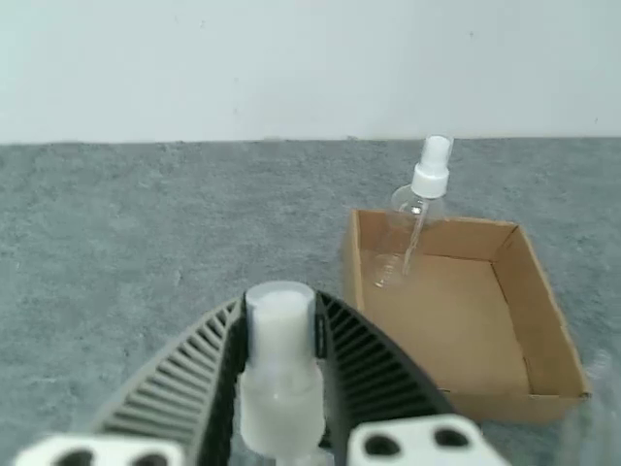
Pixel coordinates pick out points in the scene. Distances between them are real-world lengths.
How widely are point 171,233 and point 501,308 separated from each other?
0.292 metres

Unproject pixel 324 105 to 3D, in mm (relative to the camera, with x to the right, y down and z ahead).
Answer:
(16, -142, 478)

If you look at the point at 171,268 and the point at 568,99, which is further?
the point at 568,99

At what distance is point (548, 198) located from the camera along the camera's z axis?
484mm

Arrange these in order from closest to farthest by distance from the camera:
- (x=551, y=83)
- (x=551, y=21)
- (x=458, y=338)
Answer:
1. (x=458, y=338)
2. (x=551, y=21)
3. (x=551, y=83)

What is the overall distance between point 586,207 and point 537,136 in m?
0.130

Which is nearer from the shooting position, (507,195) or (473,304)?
(473,304)

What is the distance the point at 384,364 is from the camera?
3.67 inches

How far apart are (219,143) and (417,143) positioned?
233 millimetres

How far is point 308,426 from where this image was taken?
5.29 inches

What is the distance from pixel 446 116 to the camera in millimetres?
520

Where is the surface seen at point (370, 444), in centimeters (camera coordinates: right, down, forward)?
(1.0, 3.4, 7.2)

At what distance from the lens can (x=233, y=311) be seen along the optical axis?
118 mm

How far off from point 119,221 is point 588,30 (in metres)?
0.513

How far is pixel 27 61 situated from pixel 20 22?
0.035 metres

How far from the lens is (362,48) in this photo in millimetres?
435

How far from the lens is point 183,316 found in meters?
0.332

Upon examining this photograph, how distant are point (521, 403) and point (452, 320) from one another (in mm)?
90

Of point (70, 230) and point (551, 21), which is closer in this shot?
point (70, 230)

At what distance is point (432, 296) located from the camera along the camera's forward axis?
373mm

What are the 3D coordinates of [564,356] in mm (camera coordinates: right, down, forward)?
(177, 84, 305)

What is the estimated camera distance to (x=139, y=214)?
396 millimetres

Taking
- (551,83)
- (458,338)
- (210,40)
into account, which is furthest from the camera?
(551,83)
